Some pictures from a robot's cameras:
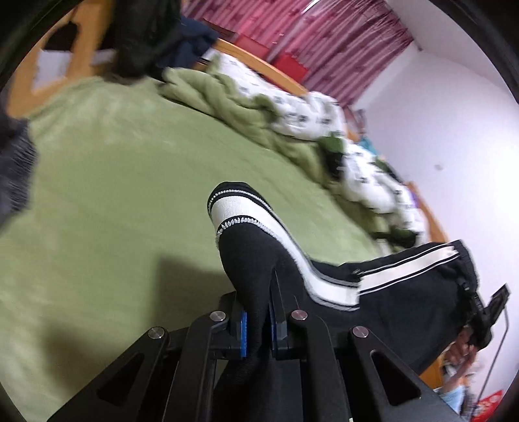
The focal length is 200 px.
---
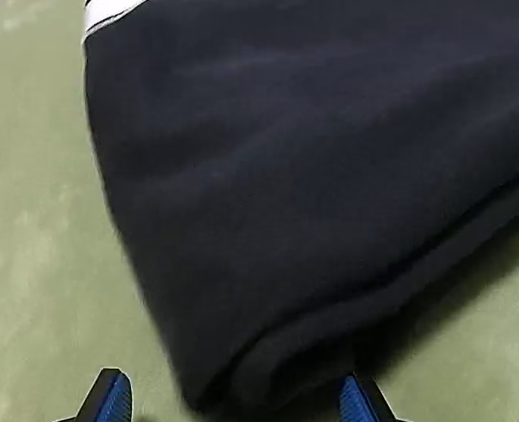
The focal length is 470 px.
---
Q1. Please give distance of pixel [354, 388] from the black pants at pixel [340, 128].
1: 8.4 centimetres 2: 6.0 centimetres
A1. 1

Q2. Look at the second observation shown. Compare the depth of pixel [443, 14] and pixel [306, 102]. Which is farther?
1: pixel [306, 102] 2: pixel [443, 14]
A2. 2

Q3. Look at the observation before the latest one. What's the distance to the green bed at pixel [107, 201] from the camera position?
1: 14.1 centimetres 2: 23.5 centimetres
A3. 2

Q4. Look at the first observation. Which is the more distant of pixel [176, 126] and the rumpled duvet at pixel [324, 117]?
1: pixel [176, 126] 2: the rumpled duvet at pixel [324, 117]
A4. 2

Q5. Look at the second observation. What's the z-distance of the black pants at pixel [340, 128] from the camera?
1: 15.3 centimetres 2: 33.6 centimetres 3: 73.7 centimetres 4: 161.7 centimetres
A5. 1

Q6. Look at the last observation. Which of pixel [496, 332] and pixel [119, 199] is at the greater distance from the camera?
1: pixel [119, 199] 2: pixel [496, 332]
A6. 1

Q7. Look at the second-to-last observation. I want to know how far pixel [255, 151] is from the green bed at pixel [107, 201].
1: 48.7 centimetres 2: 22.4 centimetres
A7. 1

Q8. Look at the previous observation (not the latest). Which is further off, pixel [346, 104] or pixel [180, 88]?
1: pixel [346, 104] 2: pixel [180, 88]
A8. 1

